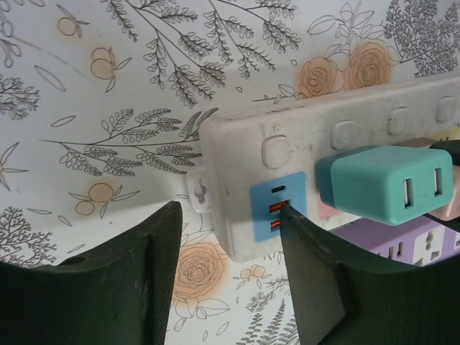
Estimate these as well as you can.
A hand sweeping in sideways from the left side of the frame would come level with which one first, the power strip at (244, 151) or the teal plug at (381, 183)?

The power strip.

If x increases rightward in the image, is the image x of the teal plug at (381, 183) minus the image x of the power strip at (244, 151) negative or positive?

Positive.

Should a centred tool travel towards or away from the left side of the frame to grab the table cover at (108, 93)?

Towards.

